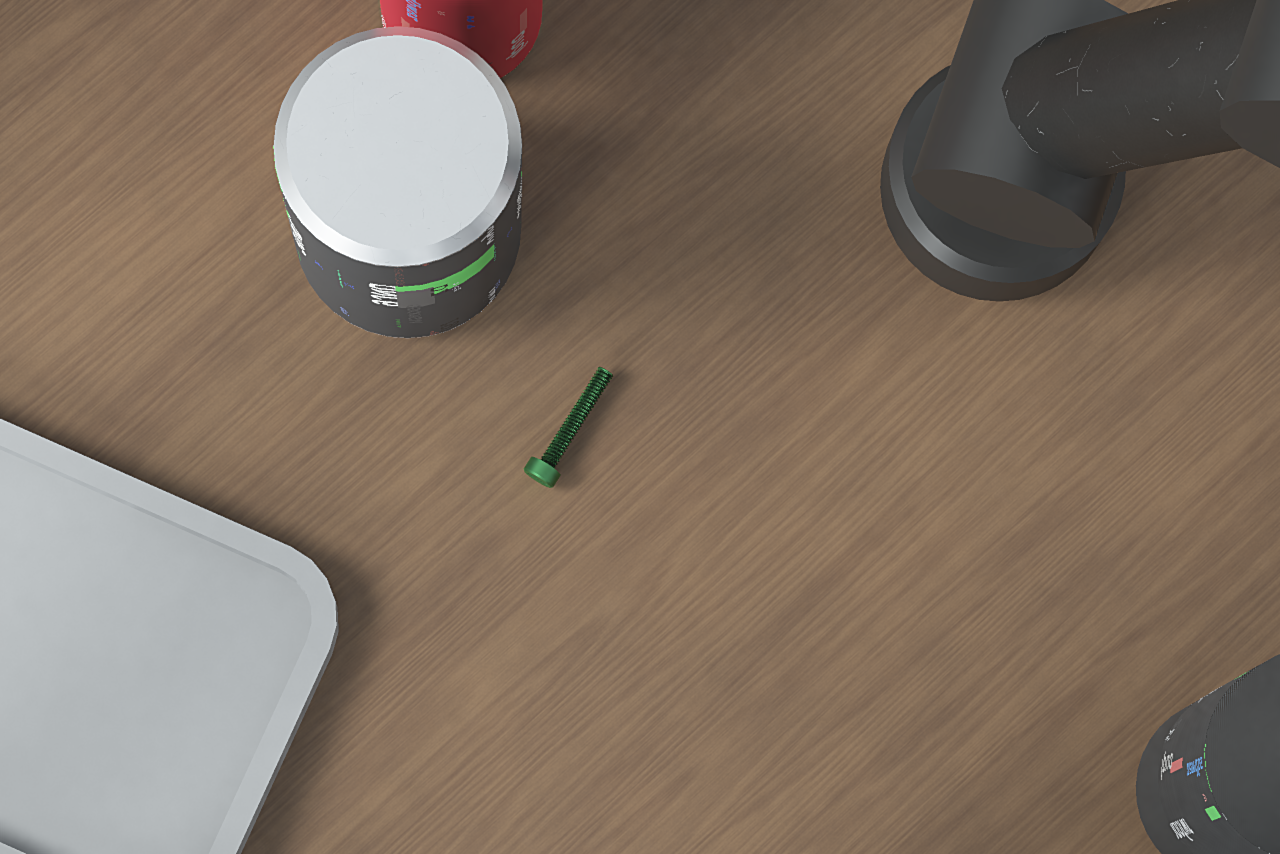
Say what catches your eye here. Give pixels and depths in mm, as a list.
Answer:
- can (401,180): 1049 mm

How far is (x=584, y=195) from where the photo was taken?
1.164 meters

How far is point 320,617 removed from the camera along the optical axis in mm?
1120

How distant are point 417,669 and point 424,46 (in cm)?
20.6

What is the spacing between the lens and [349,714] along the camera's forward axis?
44.47 inches

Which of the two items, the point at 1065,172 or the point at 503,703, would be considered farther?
the point at 503,703

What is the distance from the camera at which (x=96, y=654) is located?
1127 mm

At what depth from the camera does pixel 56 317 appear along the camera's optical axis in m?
1.150

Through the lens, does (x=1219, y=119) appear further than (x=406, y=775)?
No

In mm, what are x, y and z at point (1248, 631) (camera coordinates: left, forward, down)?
(-197, 1145, 66)

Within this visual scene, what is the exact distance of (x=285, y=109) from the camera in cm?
105.4

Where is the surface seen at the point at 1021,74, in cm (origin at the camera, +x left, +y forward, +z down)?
(-11.3, 104.5, -10.4)

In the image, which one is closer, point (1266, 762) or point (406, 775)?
point (1266, 762)

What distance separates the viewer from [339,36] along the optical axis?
3.842 feet

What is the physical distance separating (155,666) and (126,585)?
0.091 ft

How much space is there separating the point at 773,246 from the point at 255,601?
0.205m

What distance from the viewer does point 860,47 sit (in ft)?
3.861

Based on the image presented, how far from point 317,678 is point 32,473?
0.115 metres
